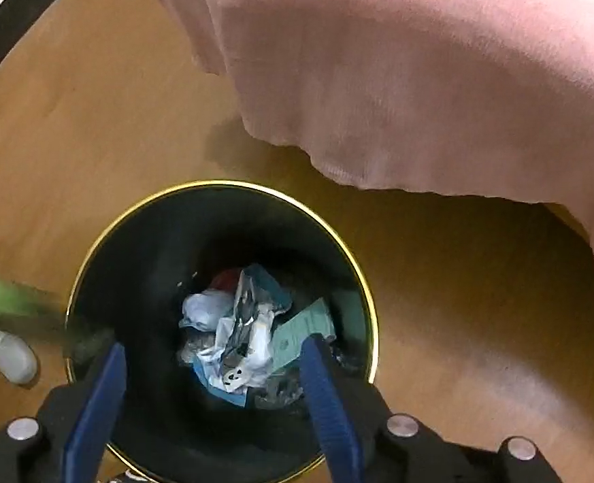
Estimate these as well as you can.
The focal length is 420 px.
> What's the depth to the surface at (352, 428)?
The surface at (352, 428) sits about 86 mm away.
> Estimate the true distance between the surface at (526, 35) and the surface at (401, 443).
I get 183 mm.
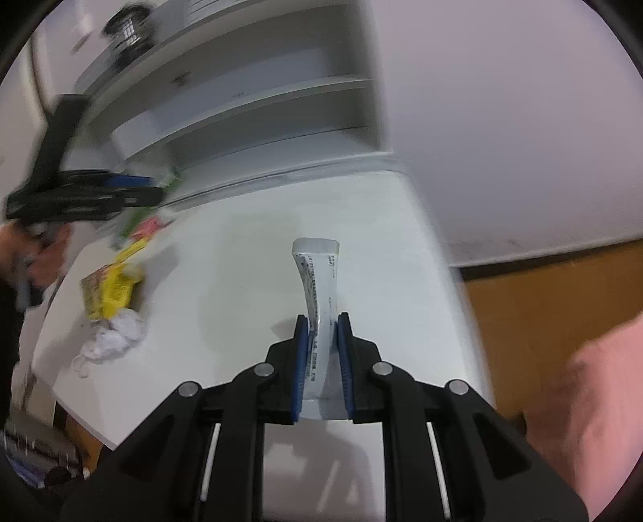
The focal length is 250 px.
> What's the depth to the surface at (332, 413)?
The surface at (332, 413) sits about 91 mm away.
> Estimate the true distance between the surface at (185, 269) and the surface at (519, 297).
I get 1133 mm.
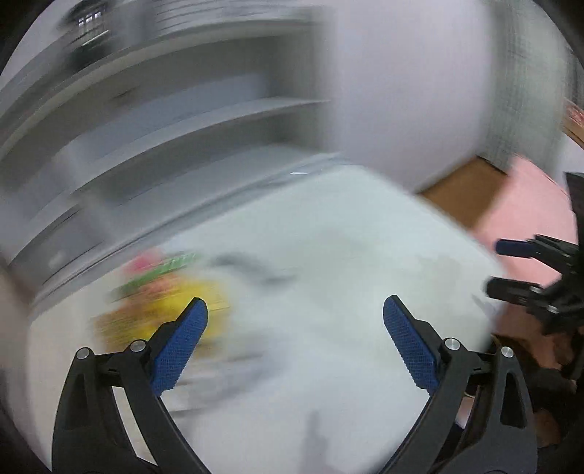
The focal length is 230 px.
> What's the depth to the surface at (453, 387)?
The surface at (453, 387) sits about 40 mm away.
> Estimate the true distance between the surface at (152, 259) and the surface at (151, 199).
I get 204 mm.
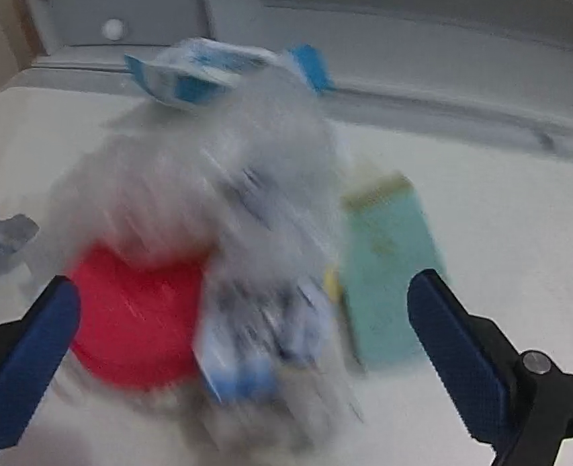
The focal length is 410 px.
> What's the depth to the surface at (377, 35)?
The surface at (377, 35) sits about 397 mm away.
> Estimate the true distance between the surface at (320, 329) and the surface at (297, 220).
I get 51 mm.
